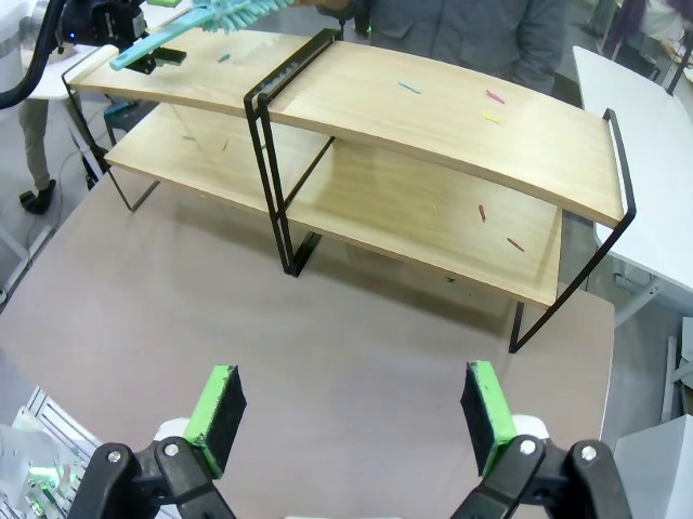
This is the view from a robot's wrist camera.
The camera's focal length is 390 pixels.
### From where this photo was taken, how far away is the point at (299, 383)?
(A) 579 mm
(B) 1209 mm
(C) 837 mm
(A)

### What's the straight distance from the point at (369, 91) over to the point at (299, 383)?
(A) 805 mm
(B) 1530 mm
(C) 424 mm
(C)

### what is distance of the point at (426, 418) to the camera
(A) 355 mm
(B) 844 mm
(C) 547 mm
(C)

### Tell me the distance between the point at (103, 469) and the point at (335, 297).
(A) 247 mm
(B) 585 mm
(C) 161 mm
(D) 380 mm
(B)

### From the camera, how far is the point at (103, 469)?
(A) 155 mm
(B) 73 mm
(B)

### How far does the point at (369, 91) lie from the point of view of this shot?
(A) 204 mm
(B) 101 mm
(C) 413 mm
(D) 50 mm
(C)

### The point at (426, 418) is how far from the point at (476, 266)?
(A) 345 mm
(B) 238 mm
(B)

